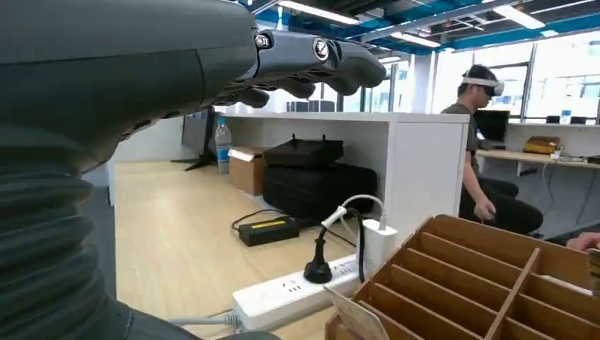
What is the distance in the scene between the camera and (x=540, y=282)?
234 mm

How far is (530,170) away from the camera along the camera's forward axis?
7.266 feet

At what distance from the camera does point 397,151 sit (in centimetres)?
49.7

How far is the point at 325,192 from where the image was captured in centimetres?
65.6

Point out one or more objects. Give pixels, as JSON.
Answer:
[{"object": "white partition", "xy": [424, 162]}]

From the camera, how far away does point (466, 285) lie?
258mm

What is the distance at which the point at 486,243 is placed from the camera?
28.7 cm

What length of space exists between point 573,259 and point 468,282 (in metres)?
0.08

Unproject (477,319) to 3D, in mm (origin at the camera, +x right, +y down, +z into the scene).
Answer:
(133, 114, 231)

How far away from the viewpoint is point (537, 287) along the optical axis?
0.773 ft

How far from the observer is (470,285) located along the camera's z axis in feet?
0.84

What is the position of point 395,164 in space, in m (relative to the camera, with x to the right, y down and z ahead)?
(0.148, -0.011, 0.500)
